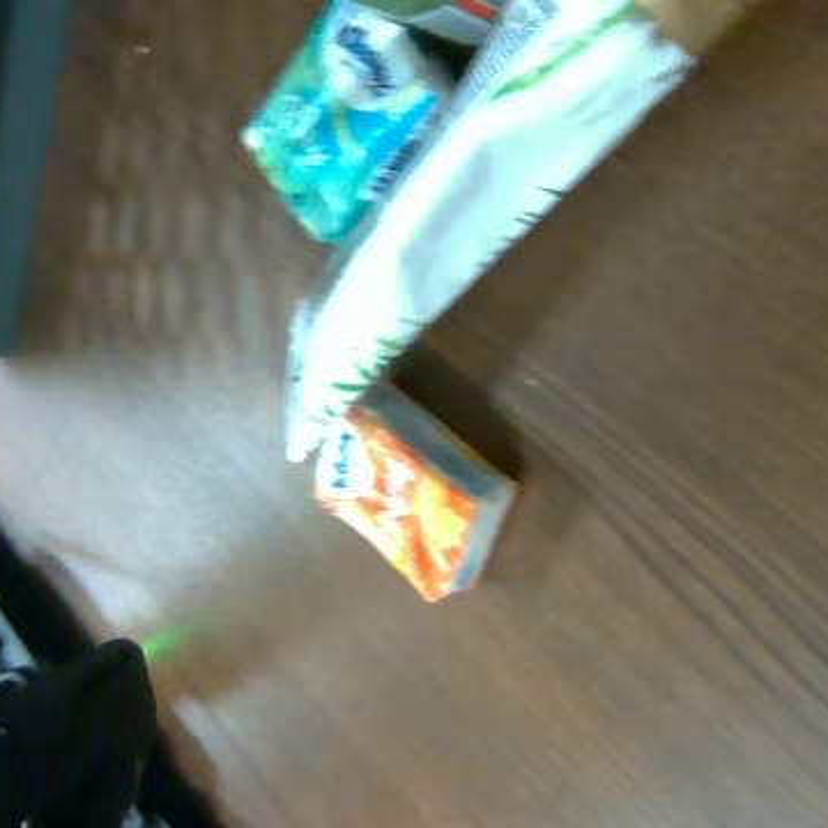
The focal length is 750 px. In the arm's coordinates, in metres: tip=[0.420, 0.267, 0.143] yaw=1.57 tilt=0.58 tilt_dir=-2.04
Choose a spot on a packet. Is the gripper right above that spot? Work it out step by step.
Packet: at (410, 486)
Where the gripper would land: (773, 453)
Error right in the picture ~ -0.117 m
Error up in the picture ~ -0.021 m
Picture right, in the arm's axes = (cos(yaw), sin(yaw)) = (cos(1.57), sin(1.57)) = (0.001, 1.000)
Picture up, in the arm's axes = (-sin(yaw), cos(yaw)) = (-1.000, 0.001)
Move = error right * picture right + error up * picture up = -0.117 * (0.001, 1.000) + (-0.021) * (-1.000, 0.001) = (0.021, -0.117) m
Target = tip + move = (0.420, 0.267) + (0.021, -0.117) = (0.441, 0.150) m
Distance to move = sqrt(0.021**2 + (-0.117)**2) = 0.119 m
Lined up (within 0.02 m)? 0.119 >= 0.02, so no
